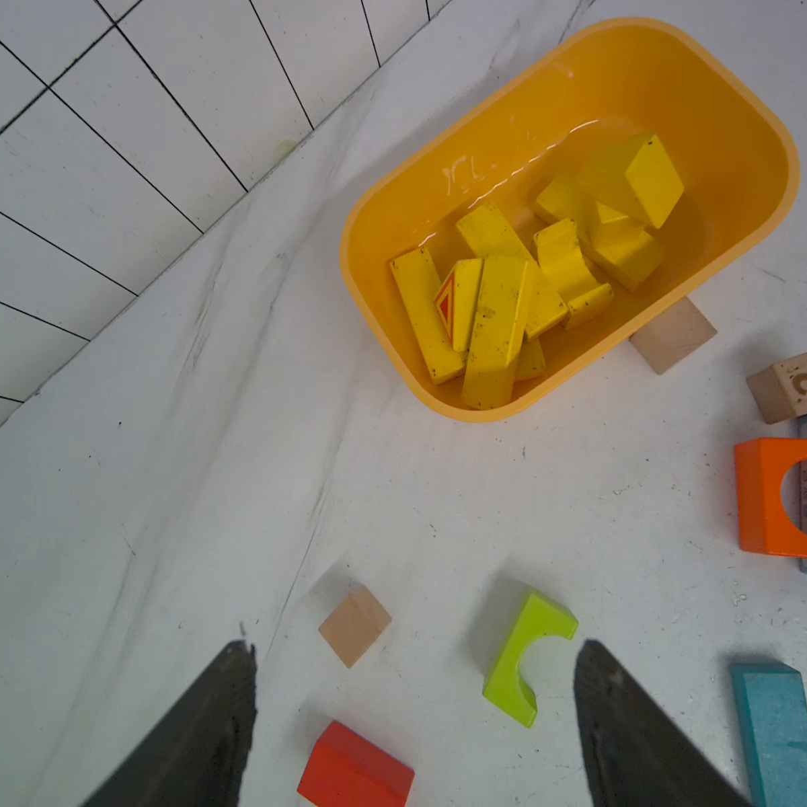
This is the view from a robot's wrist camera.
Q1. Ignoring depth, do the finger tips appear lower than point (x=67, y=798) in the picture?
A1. no

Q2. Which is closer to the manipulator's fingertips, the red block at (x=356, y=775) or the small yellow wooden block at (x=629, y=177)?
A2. the red block

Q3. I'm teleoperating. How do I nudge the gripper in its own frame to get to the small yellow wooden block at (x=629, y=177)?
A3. right 12.5 centimeters / up 8.0 centimeters / forward 21.3 centimeters

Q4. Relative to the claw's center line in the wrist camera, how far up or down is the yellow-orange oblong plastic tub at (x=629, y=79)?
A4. up 13.4 centimeters

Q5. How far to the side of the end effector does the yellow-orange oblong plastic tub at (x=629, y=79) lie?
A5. right 15.3 centimeters

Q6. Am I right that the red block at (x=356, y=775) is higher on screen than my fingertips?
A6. no

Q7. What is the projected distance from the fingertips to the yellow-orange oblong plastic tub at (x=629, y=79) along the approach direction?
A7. about 30.1 centimeters

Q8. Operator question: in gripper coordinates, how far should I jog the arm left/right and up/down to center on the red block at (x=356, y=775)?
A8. left 2.6 centimeters / down 20.2 centimeters

